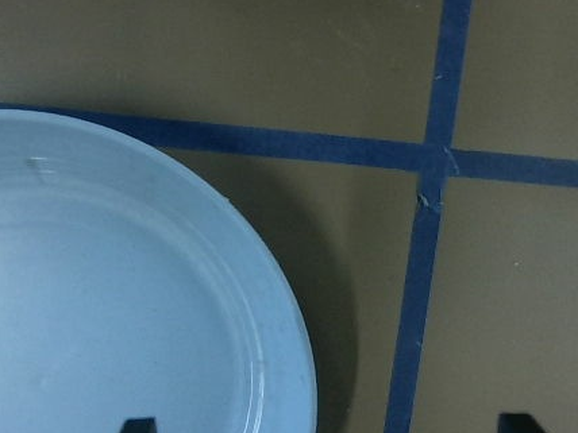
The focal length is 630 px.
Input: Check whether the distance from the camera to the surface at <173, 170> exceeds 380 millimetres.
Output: No.
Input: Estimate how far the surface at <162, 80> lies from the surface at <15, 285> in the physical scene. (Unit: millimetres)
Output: 91 millimetres.
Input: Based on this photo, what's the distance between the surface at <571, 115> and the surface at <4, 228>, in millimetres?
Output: 206 millimetres.
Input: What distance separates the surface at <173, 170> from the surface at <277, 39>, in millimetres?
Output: 59 millimetres.
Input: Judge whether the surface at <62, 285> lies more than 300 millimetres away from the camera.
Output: No.
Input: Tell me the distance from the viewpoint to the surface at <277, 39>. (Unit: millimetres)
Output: 217 millimetres.
